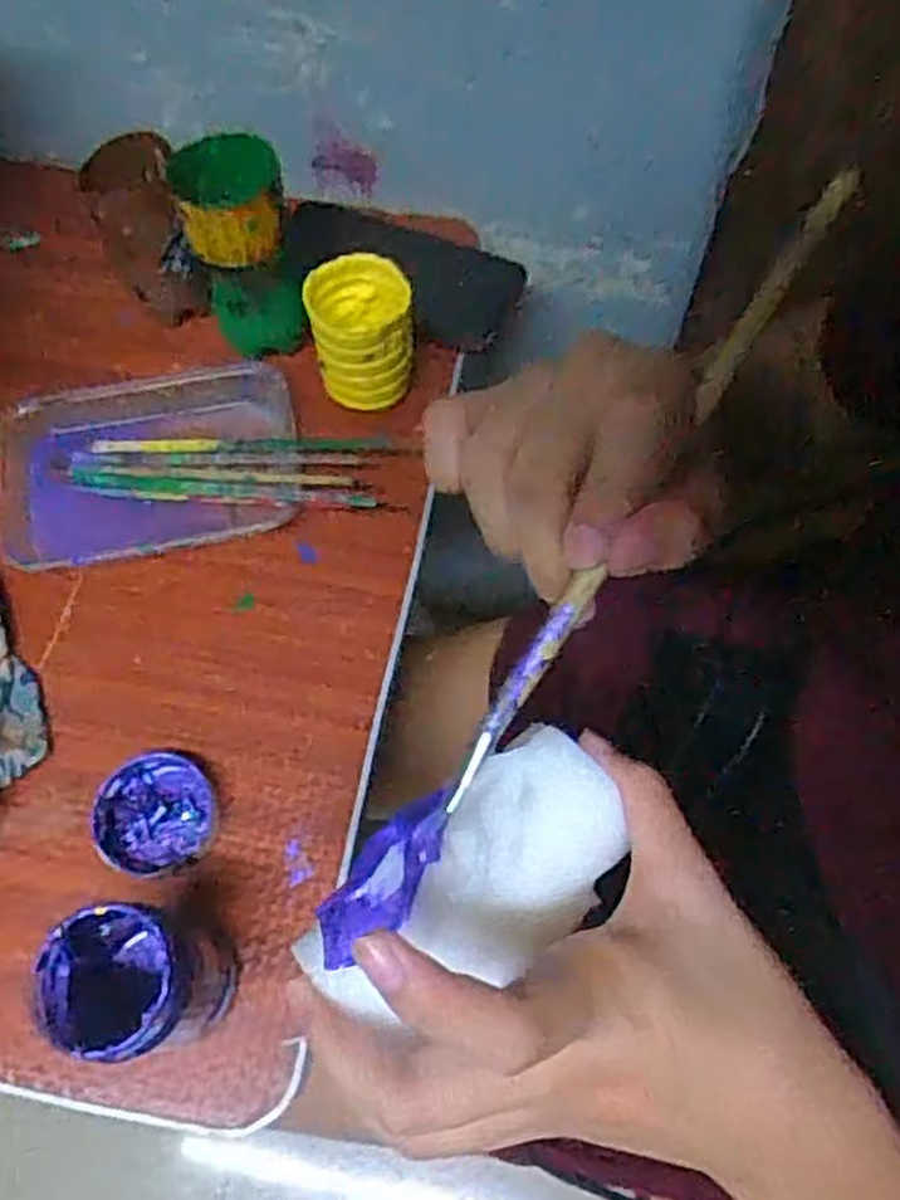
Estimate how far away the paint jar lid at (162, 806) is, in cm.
45.6
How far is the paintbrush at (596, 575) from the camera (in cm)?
23.9
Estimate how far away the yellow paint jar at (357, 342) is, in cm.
52.3
